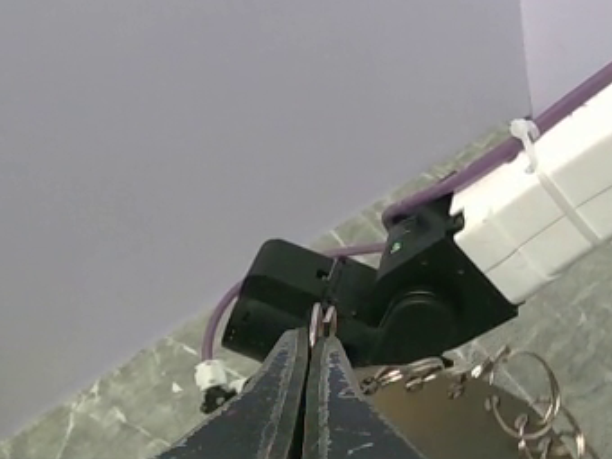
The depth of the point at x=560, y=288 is 67.2 cm.
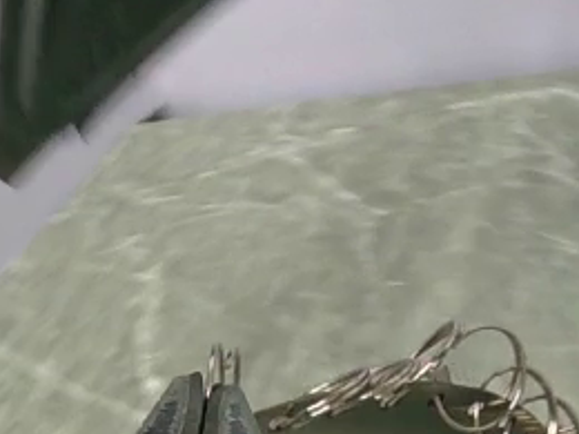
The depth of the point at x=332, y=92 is 91.9 cm.
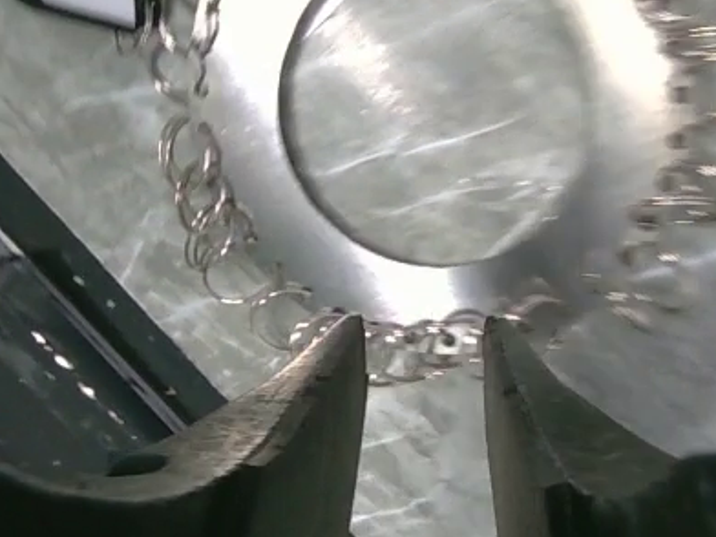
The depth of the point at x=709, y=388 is 19.1 cm.
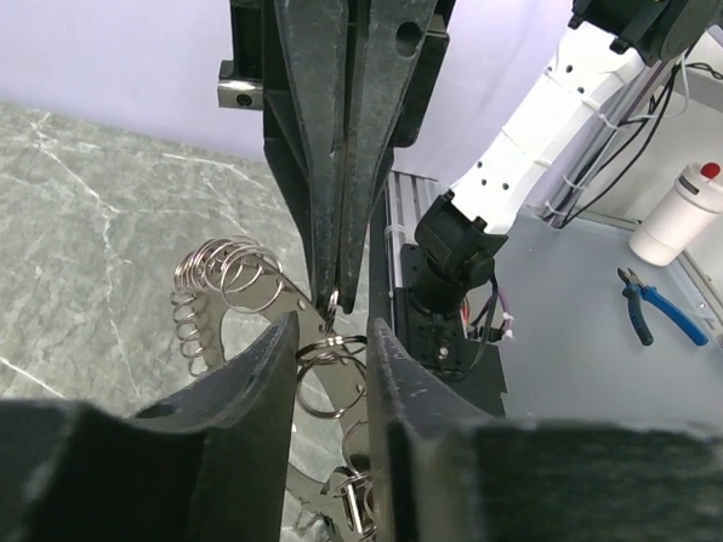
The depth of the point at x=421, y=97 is 17.5 cm.
